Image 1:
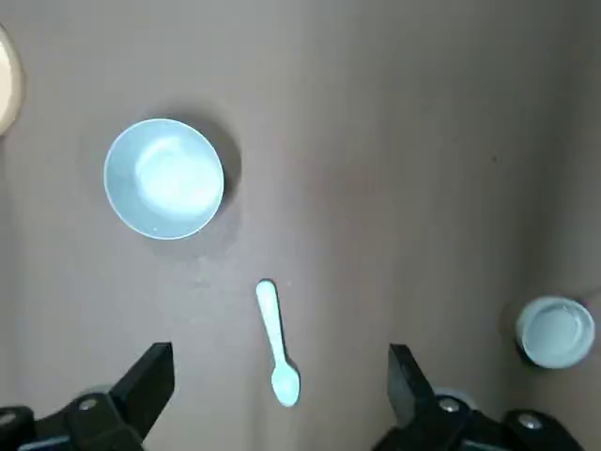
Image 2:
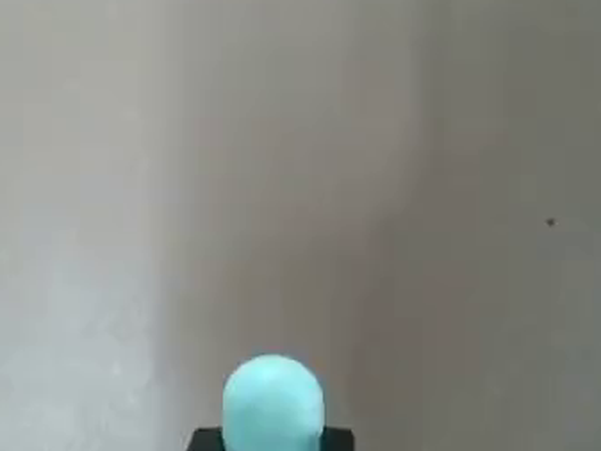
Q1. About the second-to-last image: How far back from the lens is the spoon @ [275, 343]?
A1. ~434 mm

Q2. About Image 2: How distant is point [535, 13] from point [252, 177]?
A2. ~150 mm

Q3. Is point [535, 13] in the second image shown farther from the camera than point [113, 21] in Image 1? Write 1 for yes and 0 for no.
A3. 0

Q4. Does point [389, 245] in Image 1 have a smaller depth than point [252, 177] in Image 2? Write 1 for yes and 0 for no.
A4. 0

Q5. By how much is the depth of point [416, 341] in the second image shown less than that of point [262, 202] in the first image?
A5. 90 mm

